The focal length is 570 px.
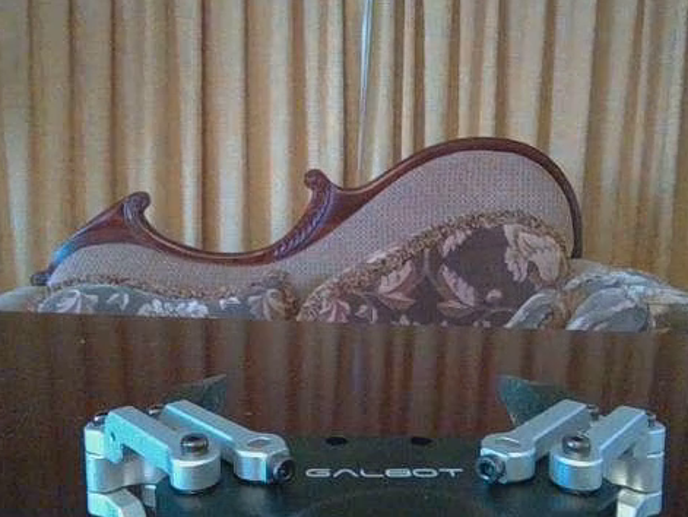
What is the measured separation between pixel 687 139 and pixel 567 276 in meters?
1.16

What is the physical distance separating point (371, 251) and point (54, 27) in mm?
1584

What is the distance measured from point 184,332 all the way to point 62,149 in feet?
6.65

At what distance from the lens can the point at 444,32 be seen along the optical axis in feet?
7.16

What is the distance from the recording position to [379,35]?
2.15m

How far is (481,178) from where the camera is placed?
1.68 meters

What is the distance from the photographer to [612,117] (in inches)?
87.14

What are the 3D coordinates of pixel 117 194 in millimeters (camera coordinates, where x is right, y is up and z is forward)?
(-911, 256, 2282)

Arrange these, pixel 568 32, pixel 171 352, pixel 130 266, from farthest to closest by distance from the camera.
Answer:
pixel 568 32 → pixel 130 266 → pixel 171 352

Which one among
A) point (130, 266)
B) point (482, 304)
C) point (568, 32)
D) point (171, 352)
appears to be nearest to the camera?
point (171, 352)

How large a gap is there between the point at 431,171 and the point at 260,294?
624 millimetres

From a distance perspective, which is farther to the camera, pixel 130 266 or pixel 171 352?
pixel 130 266

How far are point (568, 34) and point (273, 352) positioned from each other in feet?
6.96

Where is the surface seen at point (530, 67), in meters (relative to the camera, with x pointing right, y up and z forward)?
(0.718, 0.733, 2.194)

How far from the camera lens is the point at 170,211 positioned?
89.81 inches

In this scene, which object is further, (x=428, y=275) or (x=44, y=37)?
(x=44, y=37)

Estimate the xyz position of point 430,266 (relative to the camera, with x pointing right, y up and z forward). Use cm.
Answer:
(22.2, -2.1, 148.3)

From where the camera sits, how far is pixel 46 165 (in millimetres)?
2275

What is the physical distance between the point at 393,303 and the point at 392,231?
0.909ft

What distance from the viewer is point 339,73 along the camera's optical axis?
7.099 feet

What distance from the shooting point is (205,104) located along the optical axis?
2.22m

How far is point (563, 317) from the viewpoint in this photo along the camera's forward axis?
1.15 meters
